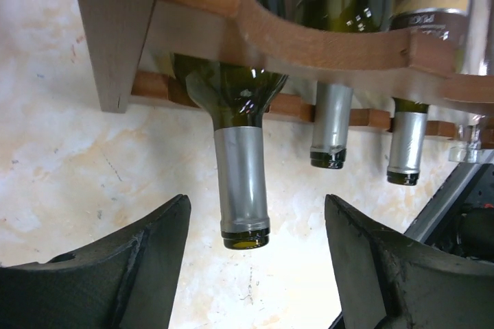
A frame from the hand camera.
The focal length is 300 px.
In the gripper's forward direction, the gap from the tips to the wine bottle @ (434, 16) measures 0.168 meters.
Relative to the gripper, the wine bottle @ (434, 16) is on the right.
